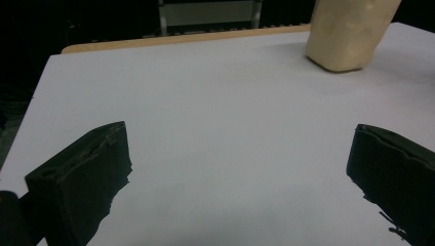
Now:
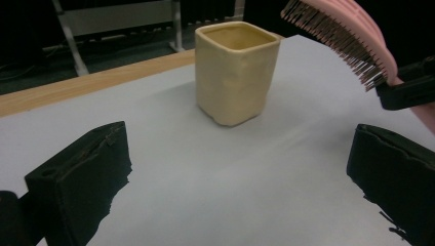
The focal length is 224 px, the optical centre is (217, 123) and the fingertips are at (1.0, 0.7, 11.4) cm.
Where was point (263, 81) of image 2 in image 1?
[378, 32]
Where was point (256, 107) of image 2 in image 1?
[364, 58]
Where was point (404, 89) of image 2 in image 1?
out of view
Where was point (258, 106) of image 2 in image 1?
[365, 57]
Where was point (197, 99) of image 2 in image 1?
[306, 50]
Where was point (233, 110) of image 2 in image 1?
[345, 53]
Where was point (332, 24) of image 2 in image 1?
out of view
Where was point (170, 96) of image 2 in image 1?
[279, 49]
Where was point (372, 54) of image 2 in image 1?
out of view
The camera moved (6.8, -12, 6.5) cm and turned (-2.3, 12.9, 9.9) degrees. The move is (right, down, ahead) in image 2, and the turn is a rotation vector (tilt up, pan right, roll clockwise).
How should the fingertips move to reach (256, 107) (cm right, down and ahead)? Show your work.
In image 1: (364, 58)
Lens distortion: small
With the camera's turn undone = (364, 58) rotated by (2.3, -12.9, -9.9) degrees = (290, 37)
Disparity in y = 37 − 107 = -70 px
Pixels from centre = 37 − 123 = -86 px
Depth = (focal length × move down − pixels from centre × move ahead) ÷ disparity = (224 × (-12) − (-86) × 6.5) ÷ (-70) = (-2688 − (-559)) ÷ (-70) = -2129 ÷ (-70) = 30.4 cm
Right of the camera = (x − centre x) × depth ÷ focal length = (256 − 217) × 30.4 ÷ 224 = 5.3 cm
Down from the camera = (y − centre y) × depth ÷ focal length = (107 − 123) × 30.4 ÷ 224 = -2.2 cm
Offset = (right, down, depth) − fingertips = (5.3, -2.2, 30.4) − (1.0, 0.7, 11.4) = (4.3, -2.9, 19.0) cm
Would closing now pinch that exact spot? no
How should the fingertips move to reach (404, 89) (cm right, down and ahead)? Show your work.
In image 1: out of view, so can't triangulate
Estimated depth ≈ 19.6 cm
Right of the camera ≈ 16.6 cm
Down from the camera ≈ -3.0 cm
Offset = (right, down, depth) − fingertips = (16.6, -3.0, 19.6) − (1.0, 0.7, 11.4) = (15.6, -3.7, 8.2) cm
Would closing now pinch that exact spot? no
